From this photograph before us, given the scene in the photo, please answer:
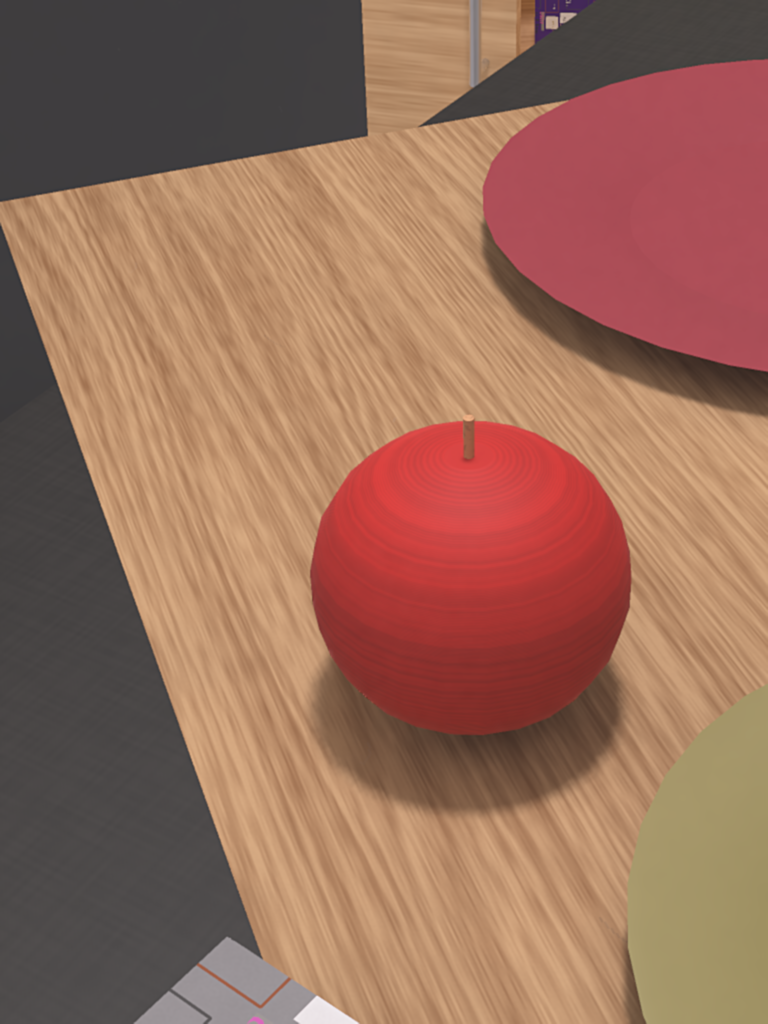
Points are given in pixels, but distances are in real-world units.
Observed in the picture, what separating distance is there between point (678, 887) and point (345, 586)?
0.096 meters

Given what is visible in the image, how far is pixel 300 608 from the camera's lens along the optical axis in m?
0.441

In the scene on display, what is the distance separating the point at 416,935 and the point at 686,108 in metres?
0.417

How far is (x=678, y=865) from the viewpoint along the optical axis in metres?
0.348

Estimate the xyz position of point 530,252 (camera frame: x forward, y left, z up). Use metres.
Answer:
(0.566, -0.050, 0.088)

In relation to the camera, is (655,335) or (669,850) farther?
(655,335)

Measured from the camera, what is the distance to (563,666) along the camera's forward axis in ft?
1.206

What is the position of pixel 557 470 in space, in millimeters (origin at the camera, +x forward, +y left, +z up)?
(375, -39, 9)

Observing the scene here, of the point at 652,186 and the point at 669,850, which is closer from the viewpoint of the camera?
the point at 669,850

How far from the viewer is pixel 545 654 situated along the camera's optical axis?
14.29 inches

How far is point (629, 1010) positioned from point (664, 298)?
0.900 ft

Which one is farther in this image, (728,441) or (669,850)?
(728,441)

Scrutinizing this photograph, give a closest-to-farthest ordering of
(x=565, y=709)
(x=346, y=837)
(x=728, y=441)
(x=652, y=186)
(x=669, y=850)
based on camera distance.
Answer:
(x=669, y=850) → (x=346, y=837) → (x=565, y=709) → (x=728, y=441) → (x=652, y=186)

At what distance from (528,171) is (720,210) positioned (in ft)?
0.236

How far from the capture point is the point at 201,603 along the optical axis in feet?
1.459

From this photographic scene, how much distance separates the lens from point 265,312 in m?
0.570

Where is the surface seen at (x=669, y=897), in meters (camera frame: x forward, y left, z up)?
(0.341, -0.059, -0.079)

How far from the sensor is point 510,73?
73.2cm

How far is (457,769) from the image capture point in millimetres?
392

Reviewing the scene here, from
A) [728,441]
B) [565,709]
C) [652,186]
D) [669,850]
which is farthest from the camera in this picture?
[652,186]

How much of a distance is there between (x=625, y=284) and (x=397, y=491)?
0.212m

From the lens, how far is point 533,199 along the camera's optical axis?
0.602 meters

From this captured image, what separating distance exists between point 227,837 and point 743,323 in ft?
0.833
